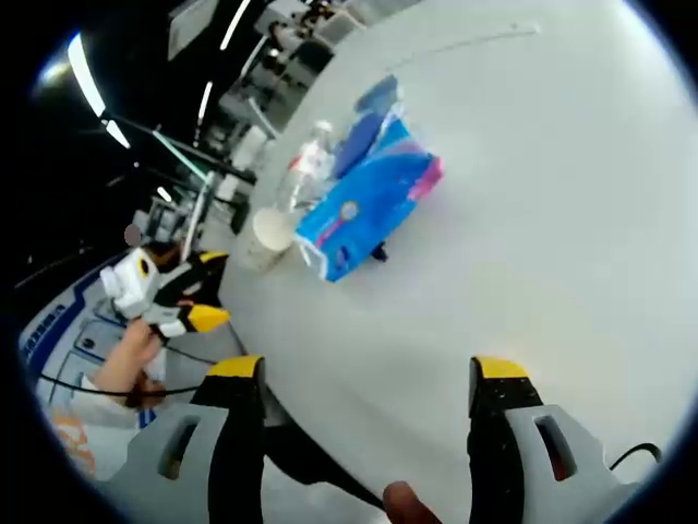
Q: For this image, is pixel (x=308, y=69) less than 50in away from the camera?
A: Nope
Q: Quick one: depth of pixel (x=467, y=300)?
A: Roughly 5.6in.
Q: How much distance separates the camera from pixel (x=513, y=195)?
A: About 5.4in.
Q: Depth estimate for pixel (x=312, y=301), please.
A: The depth is 10.1in.
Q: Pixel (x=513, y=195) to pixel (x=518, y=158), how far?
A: About 1.4in, straight-line.
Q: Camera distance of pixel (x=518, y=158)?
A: Roughly 5.5in.
